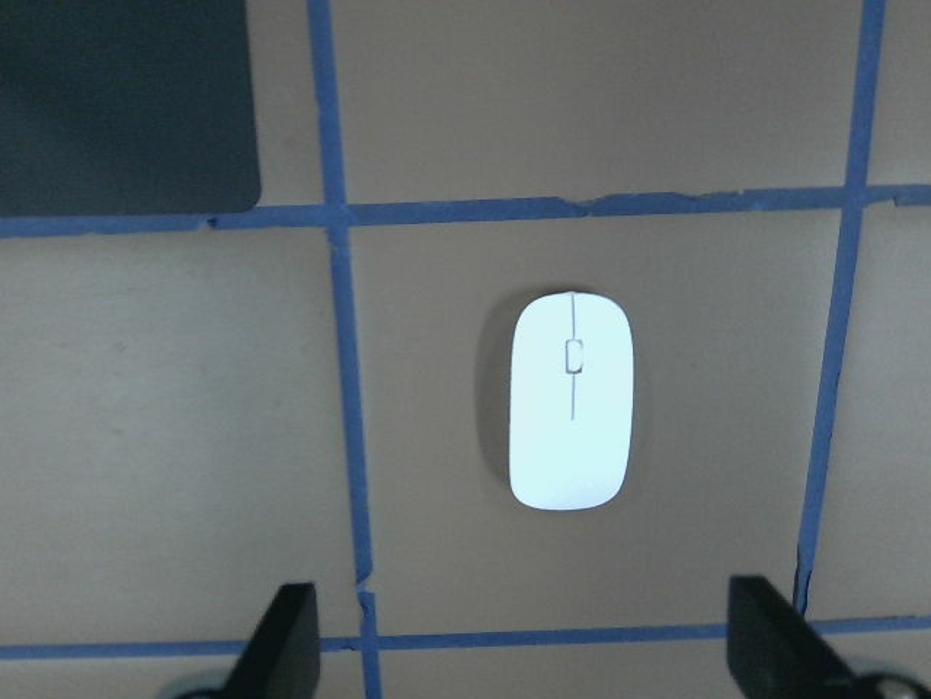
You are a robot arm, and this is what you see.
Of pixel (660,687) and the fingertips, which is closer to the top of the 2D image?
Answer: the fingertips
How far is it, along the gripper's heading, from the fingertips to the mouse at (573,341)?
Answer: 16.7 centimetres
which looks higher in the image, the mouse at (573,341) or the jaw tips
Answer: the mouse at (573,341)
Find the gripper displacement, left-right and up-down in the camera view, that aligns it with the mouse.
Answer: 3.8 centimetres to the right and 4.3 centimetres up
